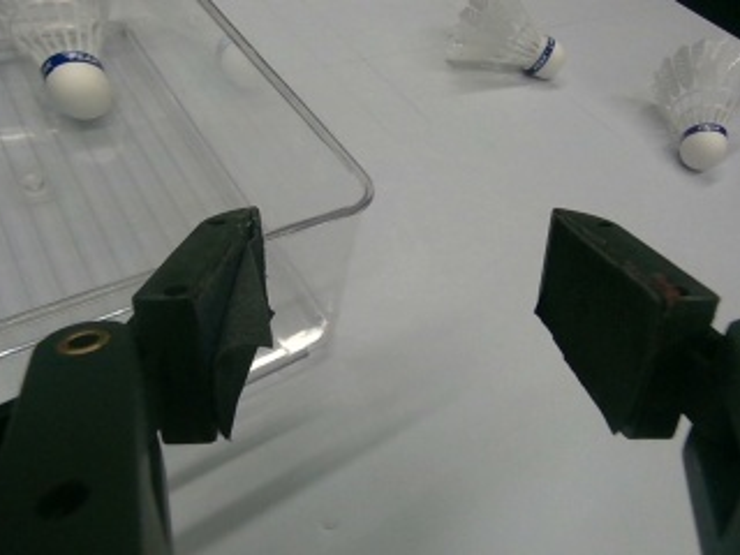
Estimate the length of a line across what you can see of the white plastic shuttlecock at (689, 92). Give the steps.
Actual size ≈ 5.6 cm
Edge pixels: (654, 77), (735, 112)
Size in the image = √((735 − 654)² + (112 − 77)²) = 88 px
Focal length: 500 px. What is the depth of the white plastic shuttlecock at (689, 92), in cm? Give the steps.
Distance from the camera = focal length × actual size / size in the image = 500 × 5.6 / 88 = 31.8 cm
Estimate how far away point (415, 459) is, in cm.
17.3
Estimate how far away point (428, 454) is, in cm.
17.5
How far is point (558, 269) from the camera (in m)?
0.102
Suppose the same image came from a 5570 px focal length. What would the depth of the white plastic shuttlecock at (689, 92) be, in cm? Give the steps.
Distance from the camera = focal length × actual size / size in the image = 5570 × 5.6 / 88 = 354.5 cm
